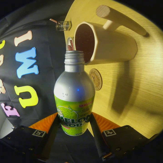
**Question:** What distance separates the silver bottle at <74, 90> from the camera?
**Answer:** approximately 8.4 centimetres

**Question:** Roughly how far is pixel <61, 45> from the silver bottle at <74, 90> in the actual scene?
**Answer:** approximately 75.3 centimetres

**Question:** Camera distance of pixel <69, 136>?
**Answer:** approximately 63.5 centimetres

